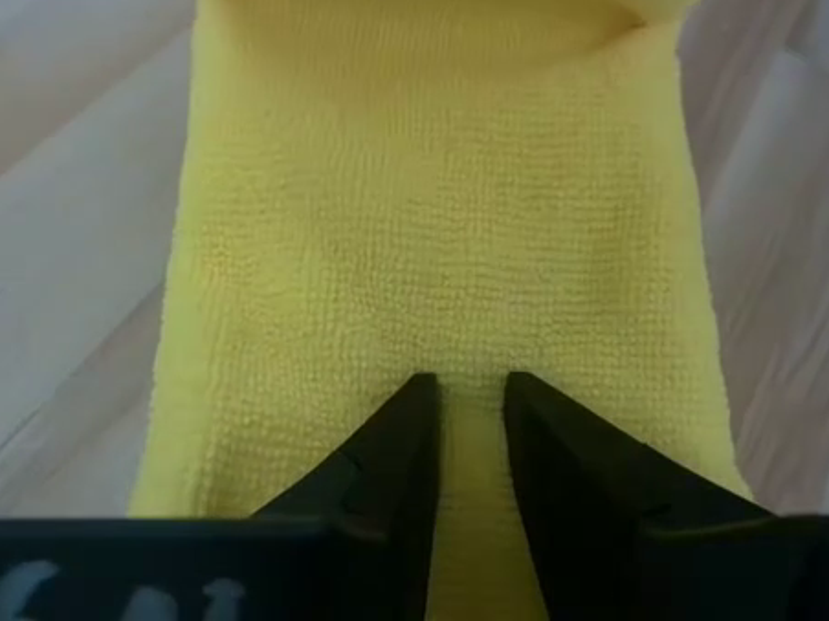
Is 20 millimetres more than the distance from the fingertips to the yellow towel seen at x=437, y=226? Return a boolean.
false
